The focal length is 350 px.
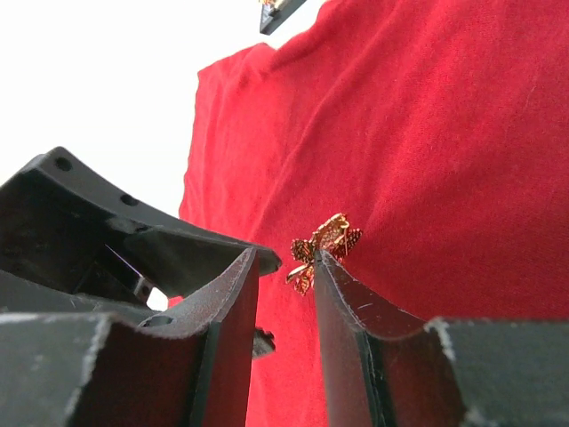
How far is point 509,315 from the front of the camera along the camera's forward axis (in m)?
0.105

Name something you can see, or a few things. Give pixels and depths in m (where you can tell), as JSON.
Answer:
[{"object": "brooch", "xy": [325, 246]}, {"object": "cloth", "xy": [444, 160], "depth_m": 0.130}]

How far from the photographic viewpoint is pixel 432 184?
13.5 cm

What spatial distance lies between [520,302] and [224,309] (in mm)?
87

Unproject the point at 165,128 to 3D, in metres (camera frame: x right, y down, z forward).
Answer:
(-0.235, -0.167, 0.664)

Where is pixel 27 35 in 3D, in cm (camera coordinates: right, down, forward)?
(-40.6, -28.1, 53.6)

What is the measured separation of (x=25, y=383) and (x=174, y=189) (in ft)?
1.988

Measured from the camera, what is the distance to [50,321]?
3.4 cm

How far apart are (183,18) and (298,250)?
2.065 feet

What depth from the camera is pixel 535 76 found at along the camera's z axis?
10.5 cm

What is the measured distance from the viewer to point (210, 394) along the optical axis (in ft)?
0.206

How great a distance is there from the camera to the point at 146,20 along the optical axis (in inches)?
23.50

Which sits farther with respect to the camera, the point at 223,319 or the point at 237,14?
the point at 237,14

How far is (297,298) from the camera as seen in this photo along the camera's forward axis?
0.708 feet

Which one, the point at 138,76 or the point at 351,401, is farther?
the point at 138,76

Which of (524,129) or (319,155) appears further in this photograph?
(319,155)

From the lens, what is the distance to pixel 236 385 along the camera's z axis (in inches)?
3.40

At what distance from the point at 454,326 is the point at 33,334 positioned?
4.1 cm
